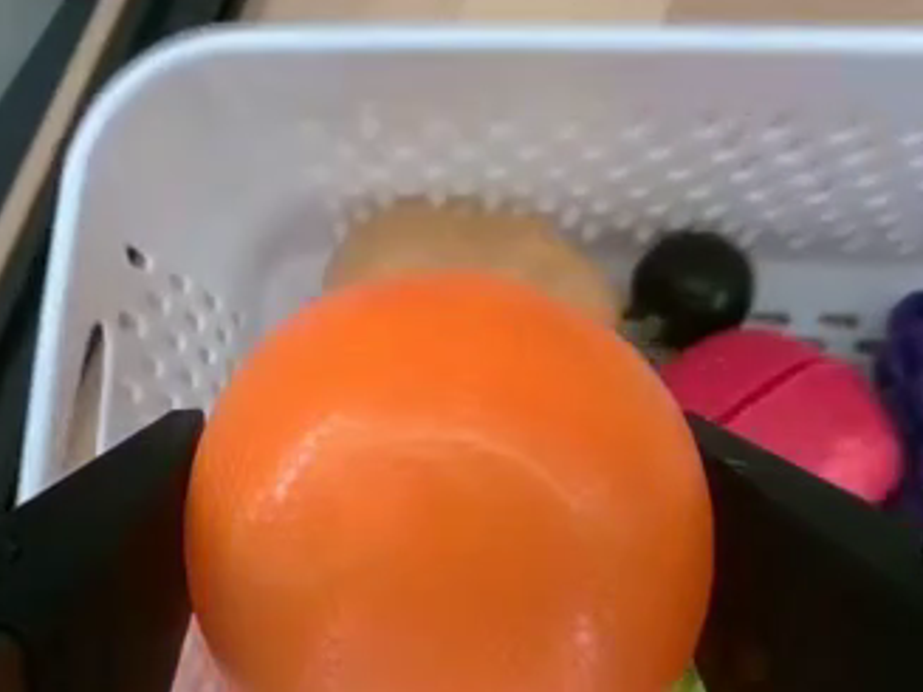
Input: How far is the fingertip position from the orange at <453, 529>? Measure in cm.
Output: 3.4 cm.
